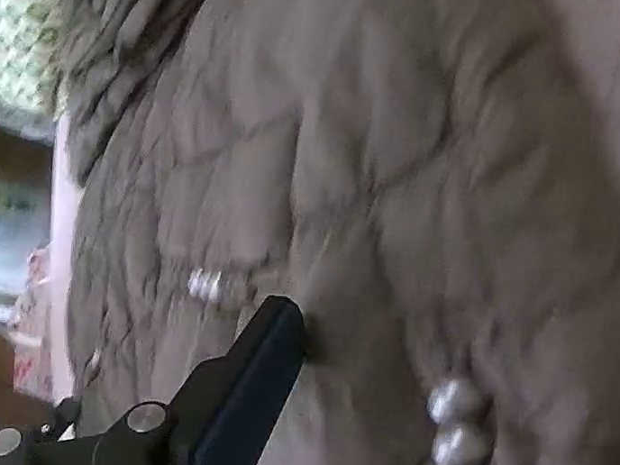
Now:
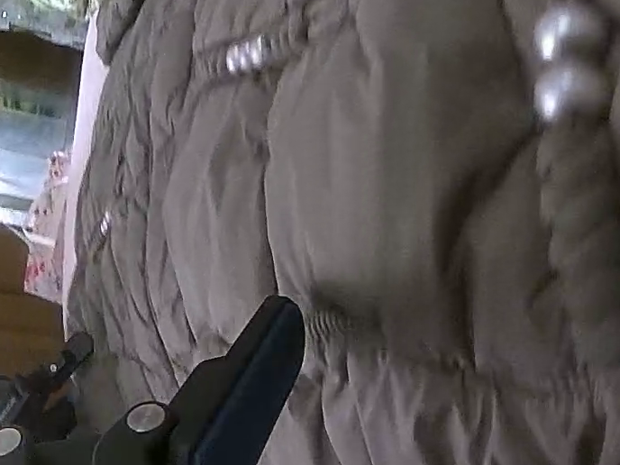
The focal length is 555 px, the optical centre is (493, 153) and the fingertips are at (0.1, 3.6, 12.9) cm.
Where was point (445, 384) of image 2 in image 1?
out of view
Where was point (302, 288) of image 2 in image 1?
out of view
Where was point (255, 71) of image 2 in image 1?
[215, 304]
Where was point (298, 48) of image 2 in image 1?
[251, 308]
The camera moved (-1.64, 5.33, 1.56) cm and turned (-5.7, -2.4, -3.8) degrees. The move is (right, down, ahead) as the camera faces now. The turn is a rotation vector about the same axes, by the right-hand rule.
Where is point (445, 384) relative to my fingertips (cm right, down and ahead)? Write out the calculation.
Match in image 1: out of view, so can't triangulate
Depth by eye: about 9.5 cm
Right of the camera: about -0.9 cm
Down from the camera: about 4.2 cm
Offset = (right, down, depth) - fingertips = (-0.9, 4.2, 9.5) - (0.1, 3.6, 12.9) = (-1.0, 0.6, -3.4) cm
Between the fingers? maybe
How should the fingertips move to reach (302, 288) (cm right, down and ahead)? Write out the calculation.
Match in image 1: out of view, so can't triangulate
Depth by eye: about 12.4 cm
Right of the camera: about -4.6 cm
Down from the camera: about 3.2 cm
Offset = (right, down, depth) - fingertips = (-4.6, 3.2, 12.4) - (0.1, 3.6, 12.9) = (-4.7, -0.4, -0.5) cm
Between the fingers? maybe
